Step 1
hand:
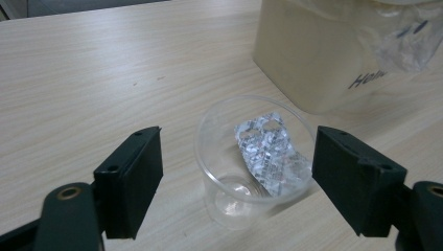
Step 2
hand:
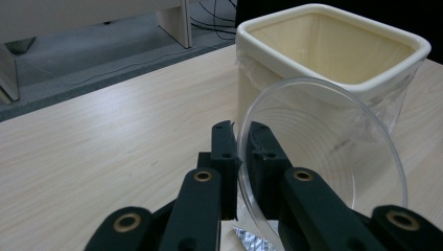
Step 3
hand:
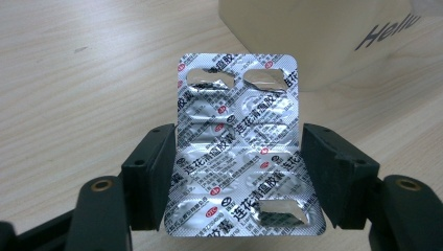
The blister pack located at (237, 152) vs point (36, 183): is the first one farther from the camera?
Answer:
no
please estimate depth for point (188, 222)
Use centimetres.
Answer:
8.3 cm
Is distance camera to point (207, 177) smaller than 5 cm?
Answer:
no
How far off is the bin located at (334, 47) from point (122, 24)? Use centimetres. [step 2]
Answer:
227.5 cm
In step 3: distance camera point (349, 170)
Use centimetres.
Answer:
6.9 cm
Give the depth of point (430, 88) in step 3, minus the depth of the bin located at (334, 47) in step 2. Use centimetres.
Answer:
-11.7 cm
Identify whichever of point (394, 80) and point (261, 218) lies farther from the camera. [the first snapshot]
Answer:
point (394, 80)
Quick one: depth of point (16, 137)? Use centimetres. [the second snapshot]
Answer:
33.0 cm
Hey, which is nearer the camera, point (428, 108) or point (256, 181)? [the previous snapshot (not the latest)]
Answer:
point (256, 181)
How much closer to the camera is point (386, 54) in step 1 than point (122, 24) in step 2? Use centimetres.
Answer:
192.4 cm
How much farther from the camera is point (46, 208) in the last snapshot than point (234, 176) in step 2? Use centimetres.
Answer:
5.0 cm
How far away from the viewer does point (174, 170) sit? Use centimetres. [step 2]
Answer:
29.8 cm
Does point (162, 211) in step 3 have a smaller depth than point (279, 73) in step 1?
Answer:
yes
